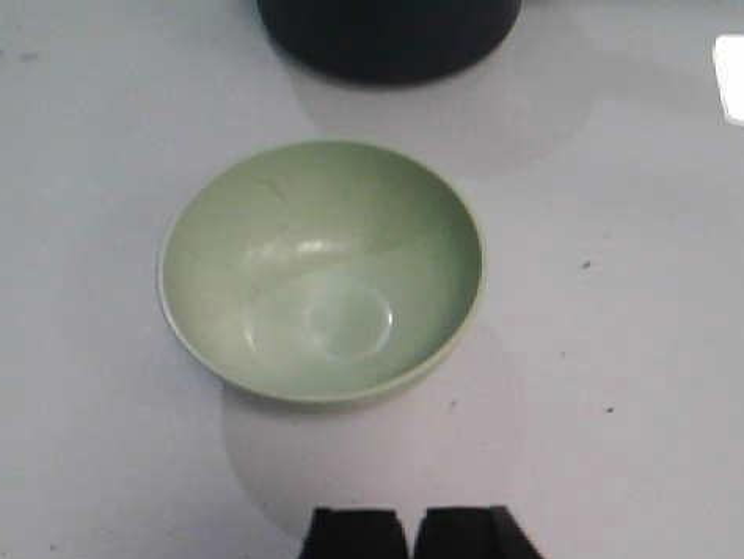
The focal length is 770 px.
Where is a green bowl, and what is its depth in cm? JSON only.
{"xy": [319, 270], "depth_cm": 39.2}
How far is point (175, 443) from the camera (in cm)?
34.4
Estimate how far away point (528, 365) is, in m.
0.37
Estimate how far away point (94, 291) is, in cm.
38.2
